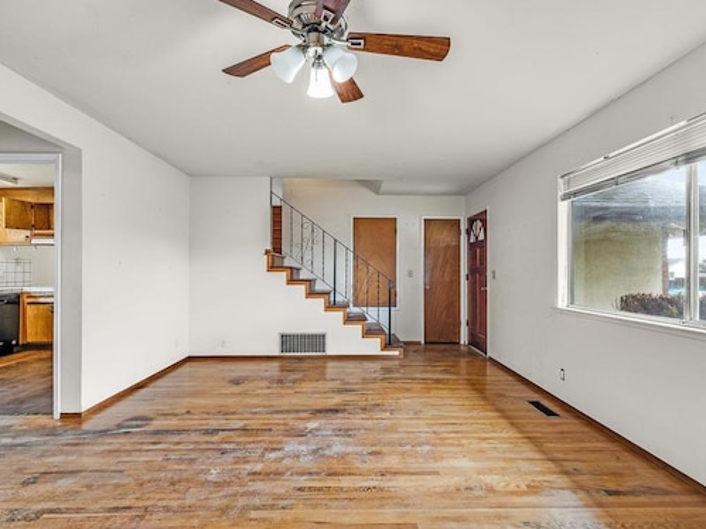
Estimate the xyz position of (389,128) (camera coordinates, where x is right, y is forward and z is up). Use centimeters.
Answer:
(33, 352, 121)

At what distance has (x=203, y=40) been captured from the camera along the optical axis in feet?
7.23

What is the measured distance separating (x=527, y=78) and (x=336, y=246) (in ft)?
13.9

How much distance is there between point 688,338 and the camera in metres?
2.24

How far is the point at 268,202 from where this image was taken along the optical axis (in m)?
5.53

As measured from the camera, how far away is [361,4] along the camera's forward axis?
190 cm

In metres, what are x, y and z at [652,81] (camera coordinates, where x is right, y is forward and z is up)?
(1.93, 2.50, 1.17)

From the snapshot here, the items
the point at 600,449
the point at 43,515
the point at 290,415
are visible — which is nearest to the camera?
the point at 43,515

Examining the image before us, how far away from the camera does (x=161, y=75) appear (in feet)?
8.58

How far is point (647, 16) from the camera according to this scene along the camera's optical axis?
75.4 inches

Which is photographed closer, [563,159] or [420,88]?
[420,88]

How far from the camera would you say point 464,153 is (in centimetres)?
423

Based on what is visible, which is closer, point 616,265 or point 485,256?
point 616,265

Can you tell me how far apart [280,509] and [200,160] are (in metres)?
3.91

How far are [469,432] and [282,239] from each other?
4.20 m

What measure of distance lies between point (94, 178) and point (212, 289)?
2.32m

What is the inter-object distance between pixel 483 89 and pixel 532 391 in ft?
9.74

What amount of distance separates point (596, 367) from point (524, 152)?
229cm

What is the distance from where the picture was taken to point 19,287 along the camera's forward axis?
625 cm

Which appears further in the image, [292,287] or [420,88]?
[292,287]

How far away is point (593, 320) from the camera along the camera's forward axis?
10.3ft

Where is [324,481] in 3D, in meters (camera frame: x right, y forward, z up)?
(-0.16, 2.30, -1.27)

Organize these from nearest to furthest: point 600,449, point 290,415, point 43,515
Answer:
1. point 43,515
2. point 600,449
3. point 290,415
